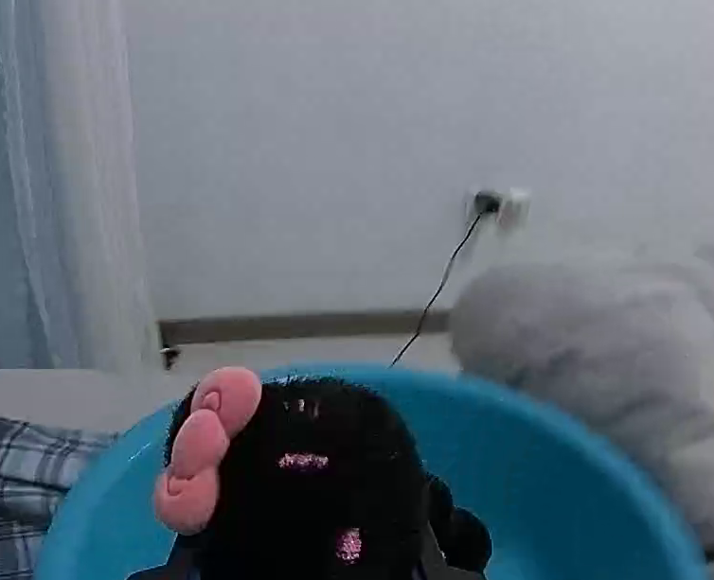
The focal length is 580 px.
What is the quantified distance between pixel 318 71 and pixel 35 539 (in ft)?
3.619

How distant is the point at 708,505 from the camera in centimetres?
28.2

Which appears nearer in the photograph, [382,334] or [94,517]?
[94,517]

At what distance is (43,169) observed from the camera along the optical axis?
643 mm

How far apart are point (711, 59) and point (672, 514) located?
58.85 inches

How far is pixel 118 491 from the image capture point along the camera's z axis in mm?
279

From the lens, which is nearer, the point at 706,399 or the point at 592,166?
the point at 706,399

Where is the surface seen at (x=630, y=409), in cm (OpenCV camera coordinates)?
(18.4, 7.4, 35.3)

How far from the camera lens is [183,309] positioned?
4.584 feet

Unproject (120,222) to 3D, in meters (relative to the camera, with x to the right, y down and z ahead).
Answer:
(-0.351, -0.108, 0.822)

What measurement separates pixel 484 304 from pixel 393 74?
33.89 inches

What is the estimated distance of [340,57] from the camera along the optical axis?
1194mm

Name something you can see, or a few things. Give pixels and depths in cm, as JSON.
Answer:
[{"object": "socket", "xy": [496, 204], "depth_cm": 137.0}, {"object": "blue plastic basin", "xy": [591, 491], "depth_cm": 33.0}, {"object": "black plush toy", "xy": [307, 538], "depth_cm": 9.1}]

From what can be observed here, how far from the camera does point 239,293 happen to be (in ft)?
4.607

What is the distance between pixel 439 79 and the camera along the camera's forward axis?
124.6 cm

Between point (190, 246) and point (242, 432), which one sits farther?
point (190, 246)

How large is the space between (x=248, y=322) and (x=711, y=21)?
4.913 ft

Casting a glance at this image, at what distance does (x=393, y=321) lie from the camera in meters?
1.487
